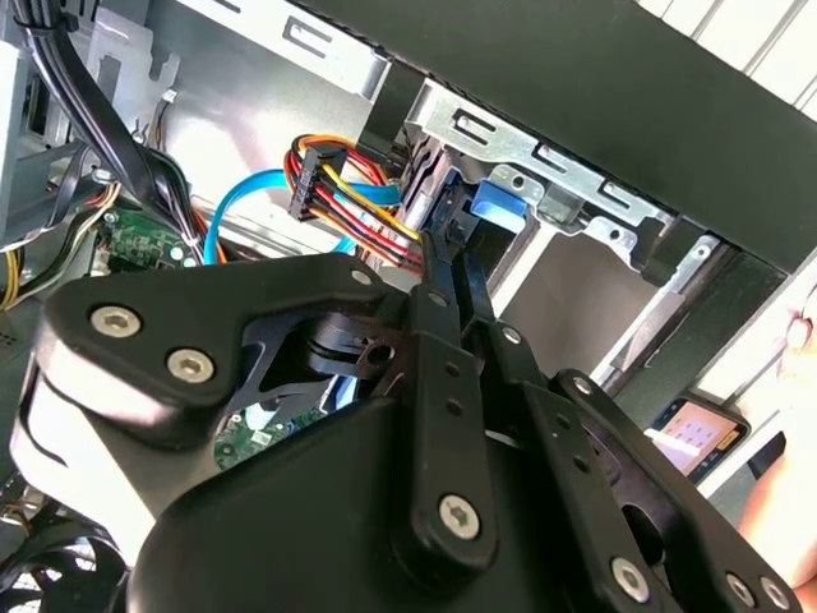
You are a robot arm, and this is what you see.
**Determine the length of the blue rail. Measure in inches.**
approximately 0.7 inches

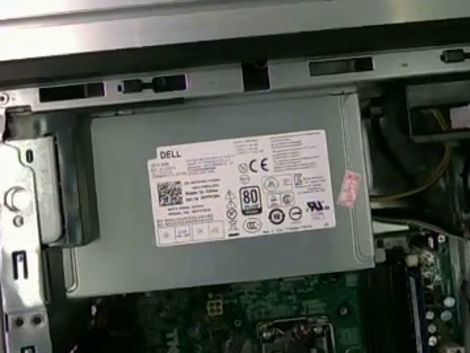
**Determine the length of the power supply. Measure in inches.**
approximately 4.5 inches

